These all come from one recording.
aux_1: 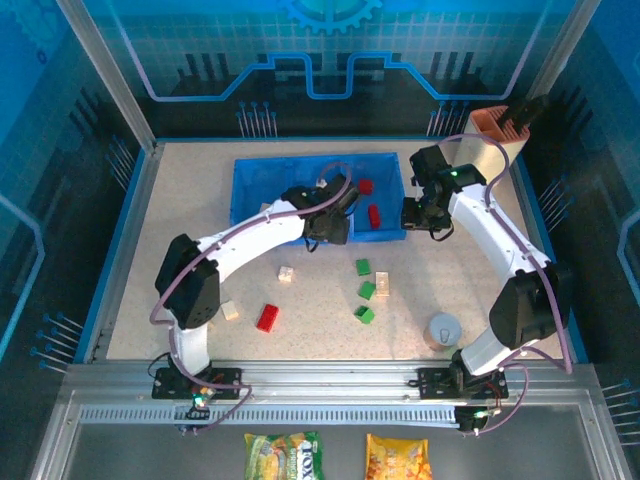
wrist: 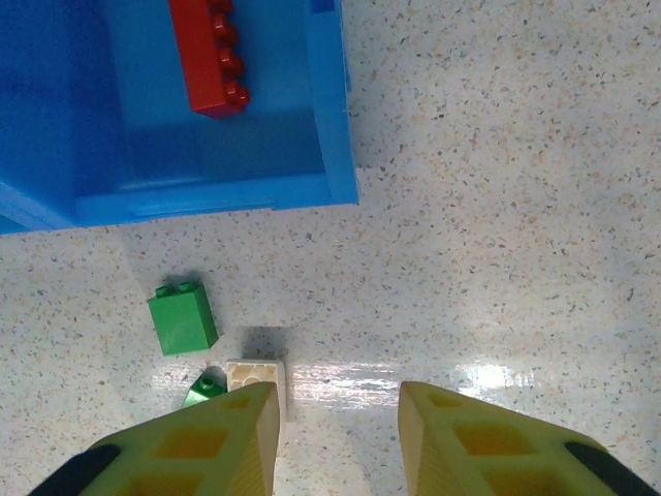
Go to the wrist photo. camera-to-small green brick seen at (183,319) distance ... 24.8 centimeters
